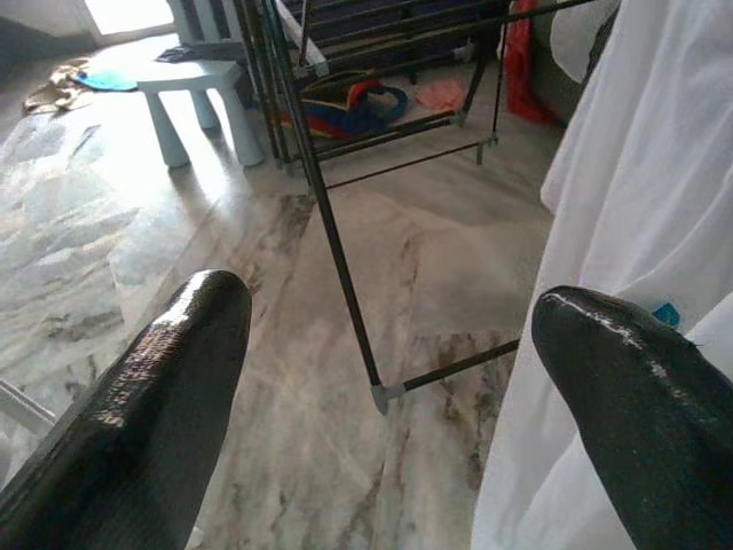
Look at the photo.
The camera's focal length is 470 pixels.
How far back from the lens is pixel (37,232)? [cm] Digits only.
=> 126.4
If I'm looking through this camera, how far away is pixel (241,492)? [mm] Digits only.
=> 734
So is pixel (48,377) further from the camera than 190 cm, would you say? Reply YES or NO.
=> NO.
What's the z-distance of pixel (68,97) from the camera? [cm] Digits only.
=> 175.9
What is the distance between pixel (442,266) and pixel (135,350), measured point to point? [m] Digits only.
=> 0.952
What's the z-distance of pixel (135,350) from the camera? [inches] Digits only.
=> 2.7
